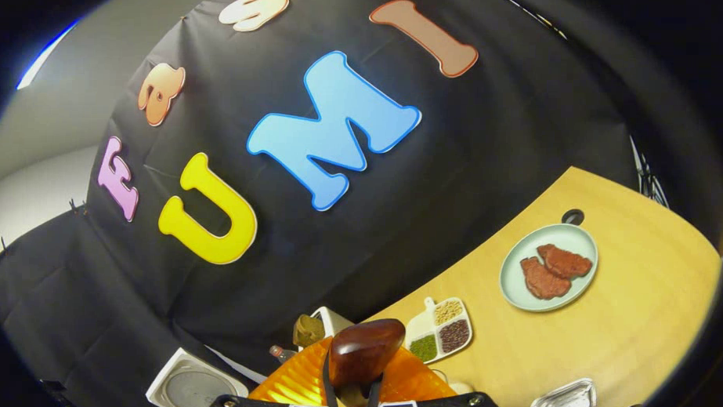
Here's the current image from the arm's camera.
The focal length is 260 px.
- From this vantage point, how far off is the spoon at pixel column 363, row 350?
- 7.5 centimetres.
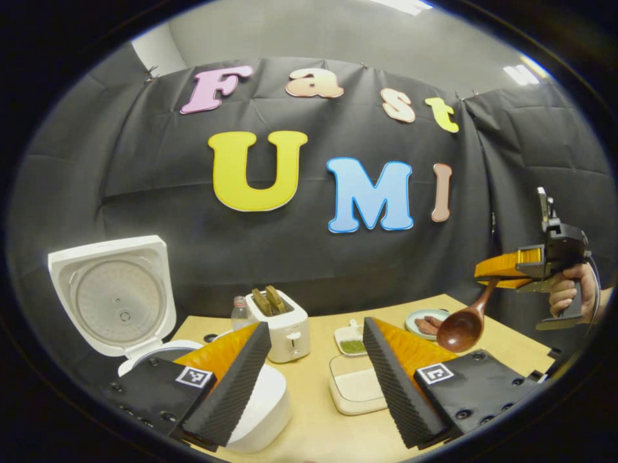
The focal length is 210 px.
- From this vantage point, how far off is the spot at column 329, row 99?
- 68.6 centimetres.
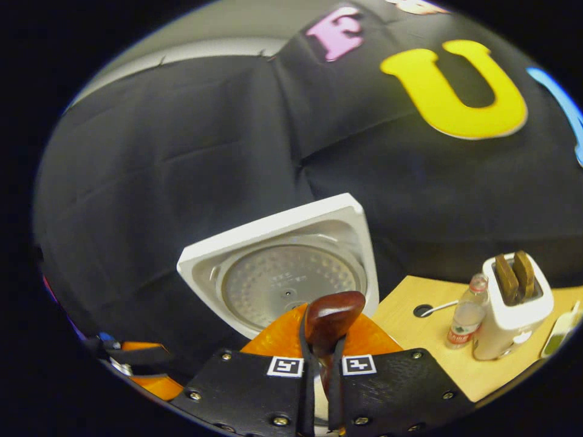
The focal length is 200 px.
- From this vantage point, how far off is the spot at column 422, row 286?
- 45.8 centimetres.
